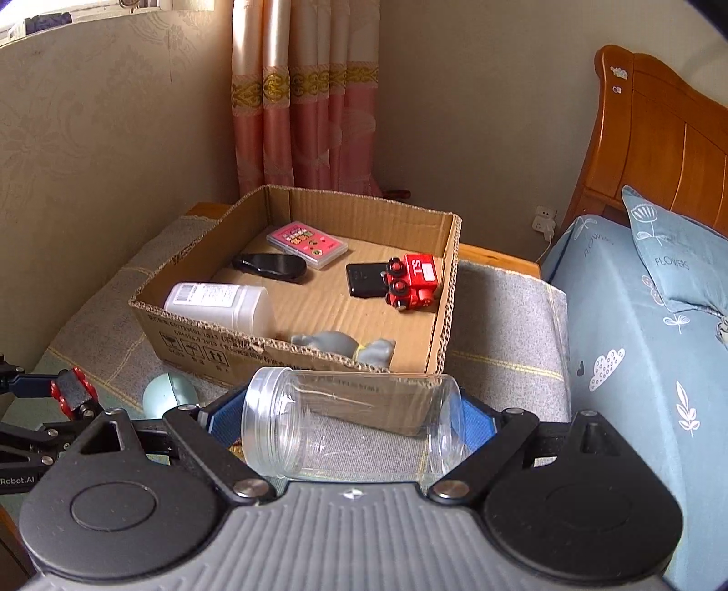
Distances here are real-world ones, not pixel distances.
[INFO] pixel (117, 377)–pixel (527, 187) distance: 1295 mm
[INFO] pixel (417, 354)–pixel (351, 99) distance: 759 mm
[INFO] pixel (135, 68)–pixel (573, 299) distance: 1124 mm
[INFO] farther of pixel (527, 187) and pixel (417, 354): pixel (527, 187)
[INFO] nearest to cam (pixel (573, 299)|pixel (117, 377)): pixel (117, 377)
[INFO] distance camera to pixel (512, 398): 281 mm
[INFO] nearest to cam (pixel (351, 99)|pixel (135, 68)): pixel (135, 68)
